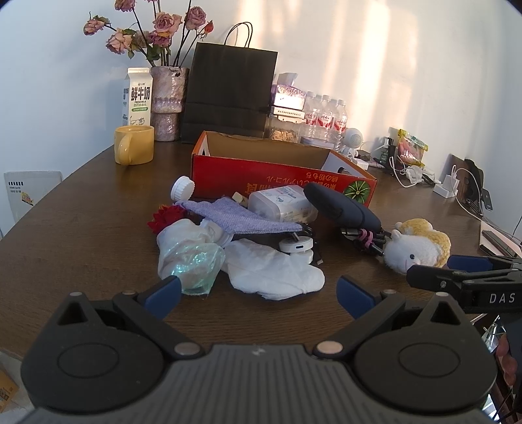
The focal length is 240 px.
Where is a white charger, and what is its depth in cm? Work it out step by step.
Position in the image: (297, 245)
Edge pixels: (284, 239), (312, 252)
Apparent size = √((312 - 284)² + (252 - 239)²) = 31 px
Physical size ≈ 3.8 cm
Depth = focal length · physical size / apparent size = 240 · 3.8 / 31 = 29.4 cm
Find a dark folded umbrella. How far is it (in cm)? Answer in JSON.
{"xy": [343, 209], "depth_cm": 28.5}
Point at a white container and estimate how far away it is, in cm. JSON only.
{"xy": [281, 204], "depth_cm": 31.6}
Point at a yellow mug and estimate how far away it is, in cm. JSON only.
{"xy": [134, 145], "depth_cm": 45.6}
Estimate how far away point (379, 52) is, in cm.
73.7
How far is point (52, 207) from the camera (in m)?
0.284
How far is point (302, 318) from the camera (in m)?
0.207
